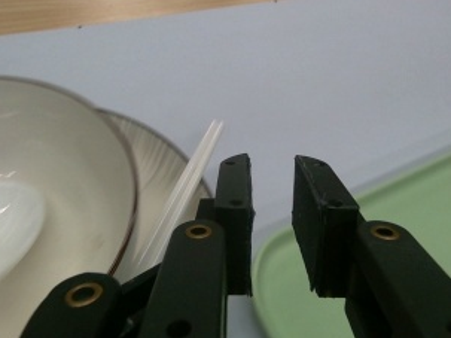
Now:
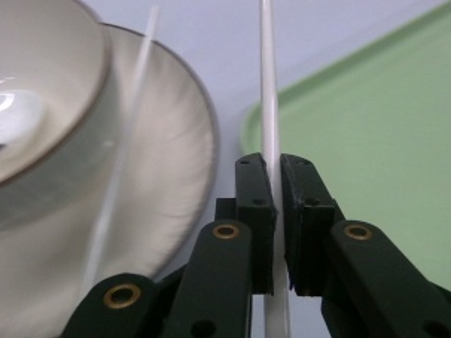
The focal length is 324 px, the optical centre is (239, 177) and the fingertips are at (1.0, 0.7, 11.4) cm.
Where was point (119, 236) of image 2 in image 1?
out of view
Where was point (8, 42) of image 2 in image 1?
[8, 139]
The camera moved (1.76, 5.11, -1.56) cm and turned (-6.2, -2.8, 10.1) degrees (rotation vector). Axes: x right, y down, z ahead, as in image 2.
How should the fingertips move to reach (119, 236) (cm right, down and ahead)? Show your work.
Same point in image 1: out of view, so can't triangulate
Depth by eye: about 16.3 cm
Right of the camera = (x - centre x) * depth / focal length = (119 - 239) * 16.3 / 324 = -6.0 cm
Down from the camera = (y - centre y) * depth / focal length = (236 - 177) * 16.3 / 324 = 3.0 cm
Offset = (right, down, depth) - fingertips = (-6.0, 3.0, 16.3) - (1.0, 0.7, 11.4) = (-7.0, 2.3, 4.9) cm
Would closing now pinch that exact spot? no
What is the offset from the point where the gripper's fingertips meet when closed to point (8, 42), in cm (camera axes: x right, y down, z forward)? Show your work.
Same point in image 1: (8, 139)
Lens distortion: small
Without the rotation = (8, 139) rotated by (6.2, 2.8, -10.1) degrees = (23, 144)
Parallax in y = 144 - 42 = 102 px
Pixels from centre = 144 - 177 = -33 px
Depth = (focal length * move down - pixels from centre * move ahead) / parallax = (324 * 5.11 - (-33) * (-1.56)) / 102 = (1655.64 - 51.48) / 102 = 1604.16 / 102 = 15.7 cm
Right of the camera: about -11.3 cm
Down from the camera: about -6.7 cm
Offset = (right, down, depth) - fingertips = (-11.3, -6.7, 15.7) - (1.0, 0.7, 11.4) = (-12.3, -7.4, 4.3) cm
Would closing now pinch that exact spot? no
